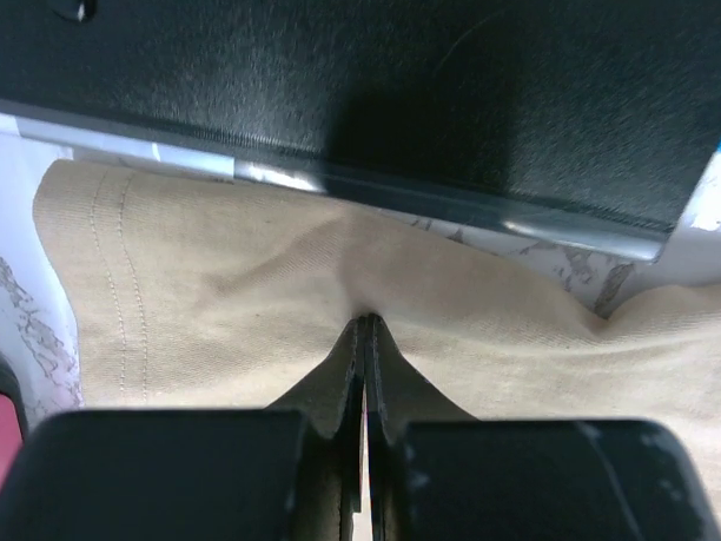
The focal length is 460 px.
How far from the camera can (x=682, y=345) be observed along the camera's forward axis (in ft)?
0.440

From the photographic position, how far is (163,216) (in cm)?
13.5

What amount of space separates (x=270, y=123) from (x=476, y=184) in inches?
1.55

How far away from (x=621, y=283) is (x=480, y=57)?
0.088 m

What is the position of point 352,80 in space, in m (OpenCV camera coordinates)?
(-0.001, -0.033, 0.080)

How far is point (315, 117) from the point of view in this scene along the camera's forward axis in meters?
0.083

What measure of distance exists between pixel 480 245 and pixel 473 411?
0.063 metres

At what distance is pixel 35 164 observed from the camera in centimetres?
13.6

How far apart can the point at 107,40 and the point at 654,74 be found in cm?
9.3

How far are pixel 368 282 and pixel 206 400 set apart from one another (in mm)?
77

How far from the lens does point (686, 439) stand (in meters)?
0.151

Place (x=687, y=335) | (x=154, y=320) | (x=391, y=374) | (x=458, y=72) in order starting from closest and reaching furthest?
(x=458, y=72)
(x=391, y=374)
(x=687, y=335)
(x=154, y=320)

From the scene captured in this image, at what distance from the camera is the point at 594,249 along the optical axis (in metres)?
0.092

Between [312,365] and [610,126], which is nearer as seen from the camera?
[610,126]

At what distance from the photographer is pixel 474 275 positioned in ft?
0.443

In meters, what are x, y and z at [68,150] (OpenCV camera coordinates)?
(-0.083, -0.034, 0.133)

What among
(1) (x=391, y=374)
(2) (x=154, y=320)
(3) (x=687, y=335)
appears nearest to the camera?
(1) (x=391, y=374)

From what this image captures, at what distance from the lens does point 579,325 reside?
135 millimetres

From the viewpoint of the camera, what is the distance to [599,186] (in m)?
0.084

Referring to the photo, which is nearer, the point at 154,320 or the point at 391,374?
the point at 391,374

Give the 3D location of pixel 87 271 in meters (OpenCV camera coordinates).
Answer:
(-0.087, 0.000, 0.148)

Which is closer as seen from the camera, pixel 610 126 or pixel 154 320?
pixel 610 126

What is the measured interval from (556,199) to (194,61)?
70 mm
